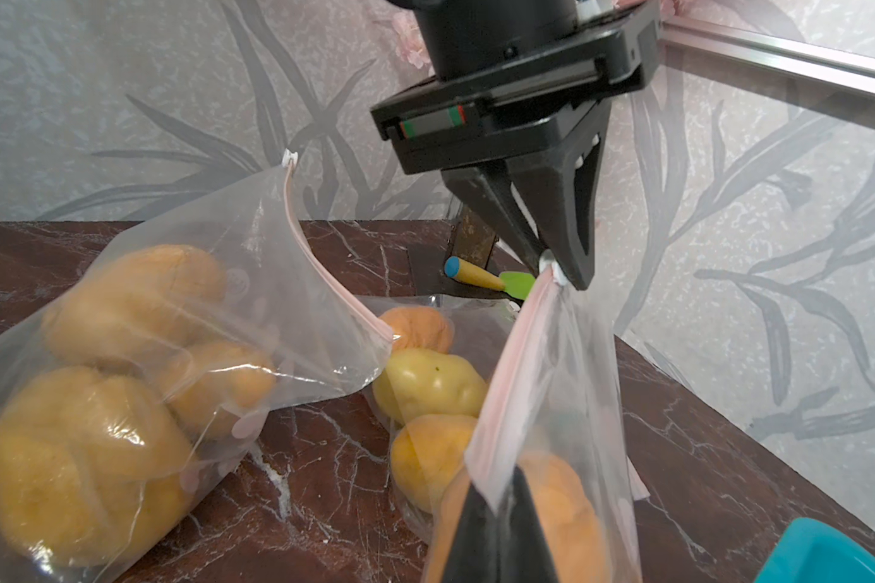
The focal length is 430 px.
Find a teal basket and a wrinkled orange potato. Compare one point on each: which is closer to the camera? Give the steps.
Teal basket: pixel (822, 578), depth ≈ 24.3 cm
Wrinkled orange potato: pixel (85, 456), depth ≈ 19.1 cm
Depths: 19.1 < 24.3
Closer to the camera: wrinkled orange potato
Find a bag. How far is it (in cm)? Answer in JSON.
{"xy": [207, 328], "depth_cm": 21.3}
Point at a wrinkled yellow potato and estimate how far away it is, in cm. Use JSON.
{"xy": [127, 314], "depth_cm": 21.7}
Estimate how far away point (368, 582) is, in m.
0.24
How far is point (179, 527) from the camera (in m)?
0.24
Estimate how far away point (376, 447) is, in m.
0.32
